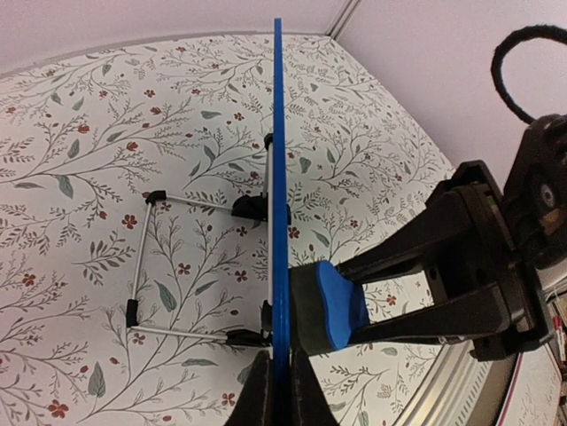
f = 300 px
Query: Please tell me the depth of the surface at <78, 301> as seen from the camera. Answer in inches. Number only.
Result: 9.3
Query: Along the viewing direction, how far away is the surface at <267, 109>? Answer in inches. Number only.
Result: 19.1
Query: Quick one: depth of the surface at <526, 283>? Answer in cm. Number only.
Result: 10.5
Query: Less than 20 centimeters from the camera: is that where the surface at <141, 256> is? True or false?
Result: false
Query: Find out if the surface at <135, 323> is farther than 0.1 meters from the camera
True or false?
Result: true
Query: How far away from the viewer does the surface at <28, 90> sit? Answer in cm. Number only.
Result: 31.1
